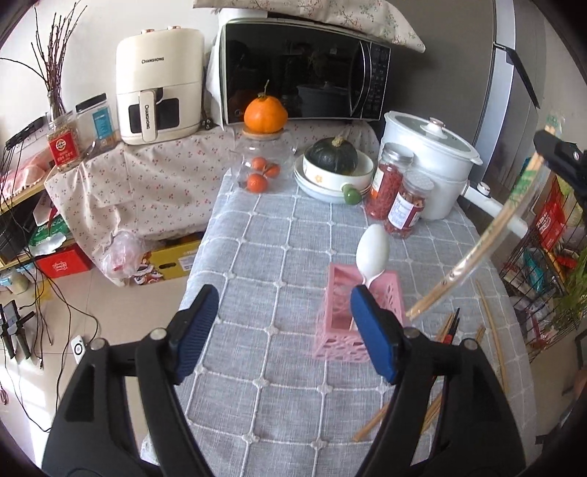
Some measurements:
Operator: camera to the white pot at [429, 161] distance pls
I need it in inches. Tell me briefly.
Robot: Roughly 13.1 inches.
Operator: Can you tell me which is farther away, the spot at [300, 241] or the pink basket at [341, 330]? Tell me briefly.
Robot: The spot at [300, 241], by depth.
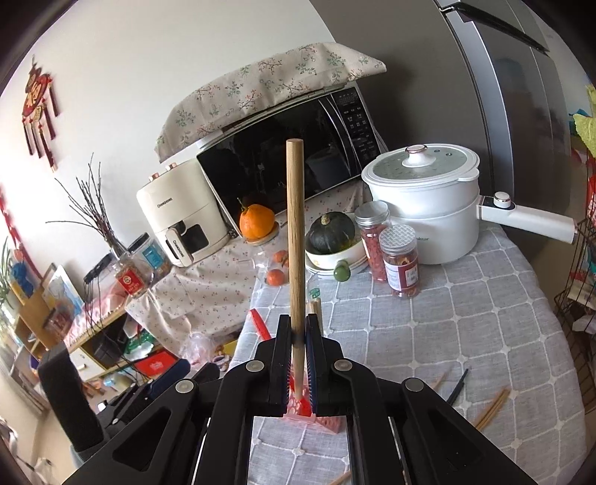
Operator: camera to the dark stick at [457, 387] distance pls
I need it in inches. Tell me briefly.
Robot: Roughly 8.3 inches.
Operator: Can you tell me which is farther away, the spot at [181, 140] or the basket at [328, 420]? Tell me briefly.
Robot: The spot at [181, 140], by depth.
